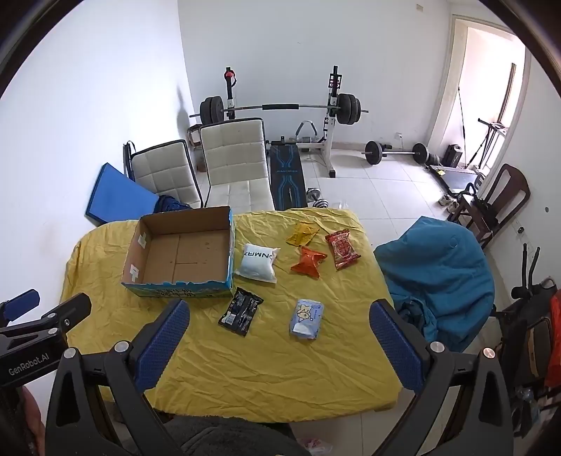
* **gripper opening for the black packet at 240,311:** 0.077 m
